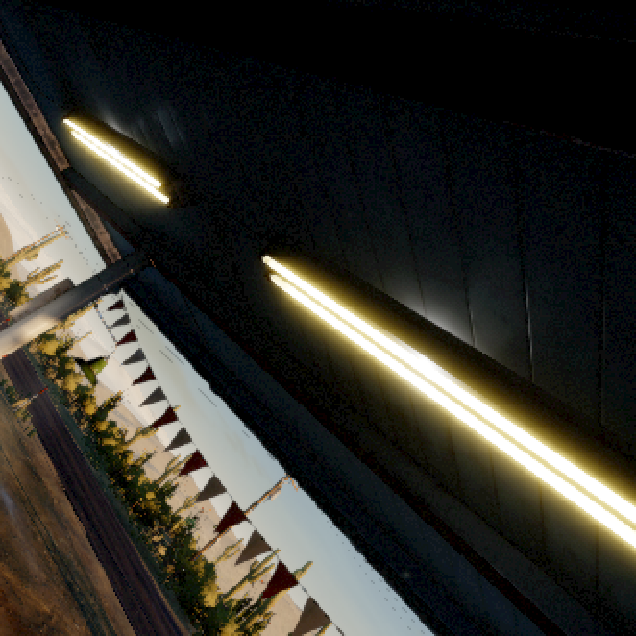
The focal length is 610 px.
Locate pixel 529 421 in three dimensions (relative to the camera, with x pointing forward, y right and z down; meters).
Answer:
(2.90, 0.95, 0.44)

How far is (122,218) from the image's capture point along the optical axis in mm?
8653

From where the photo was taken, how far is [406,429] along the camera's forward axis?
4637 millimetres

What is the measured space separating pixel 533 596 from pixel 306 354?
245 cm

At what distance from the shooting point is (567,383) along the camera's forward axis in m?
2.69

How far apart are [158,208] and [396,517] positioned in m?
4.10

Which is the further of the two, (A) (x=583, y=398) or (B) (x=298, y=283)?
(B) (x=298, y=283)

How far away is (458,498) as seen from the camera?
182 inches

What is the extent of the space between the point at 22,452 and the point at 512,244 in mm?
17737

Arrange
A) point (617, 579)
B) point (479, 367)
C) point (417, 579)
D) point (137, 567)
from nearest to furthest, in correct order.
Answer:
point (479, 367) → point (617, 579) → point (417, 579) → point (137, 567)

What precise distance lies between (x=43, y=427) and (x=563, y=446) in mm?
24389

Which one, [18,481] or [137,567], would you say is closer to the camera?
[18,481]

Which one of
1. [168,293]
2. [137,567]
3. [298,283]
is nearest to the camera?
[298,283]

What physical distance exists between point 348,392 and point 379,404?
49 centimetres

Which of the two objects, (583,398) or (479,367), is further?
(479,367)

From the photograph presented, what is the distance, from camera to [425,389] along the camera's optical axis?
3.39 meters

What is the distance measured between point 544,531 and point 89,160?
24.9ft

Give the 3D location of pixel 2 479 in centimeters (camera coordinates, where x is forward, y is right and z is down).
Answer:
(1369, -666, 328)

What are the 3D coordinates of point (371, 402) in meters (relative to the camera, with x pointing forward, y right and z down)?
(4.90, 0.42, 0.61)

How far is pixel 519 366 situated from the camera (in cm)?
290

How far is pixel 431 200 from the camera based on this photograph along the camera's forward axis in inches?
104

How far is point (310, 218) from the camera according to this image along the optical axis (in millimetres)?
3745

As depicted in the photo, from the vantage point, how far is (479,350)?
3.11m
